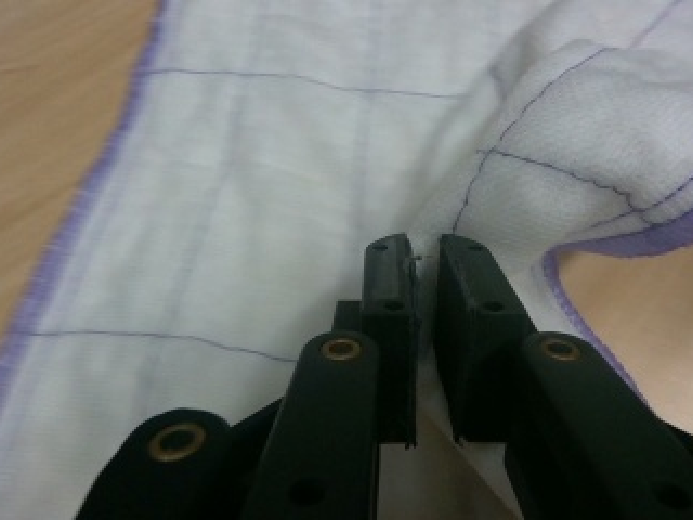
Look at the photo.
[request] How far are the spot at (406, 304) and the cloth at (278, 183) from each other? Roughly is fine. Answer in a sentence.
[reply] The vector from the spot at (406, 304) to the cloth at (278, 183) has a length of 9cm.
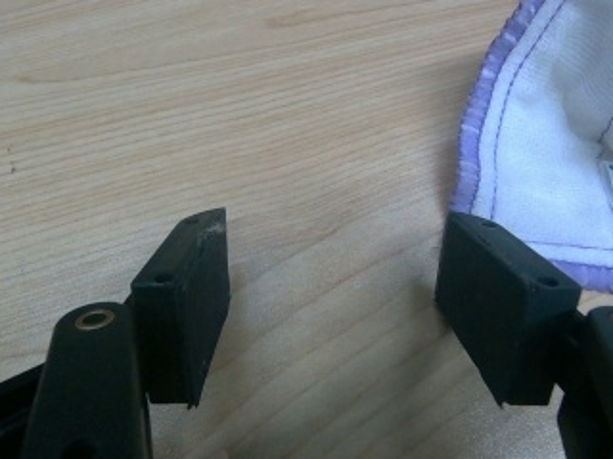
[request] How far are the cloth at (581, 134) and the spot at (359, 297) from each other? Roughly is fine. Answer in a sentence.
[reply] The vector from the cloth at (581, 134) to the spot at (359, 297) has a length of 8cm.
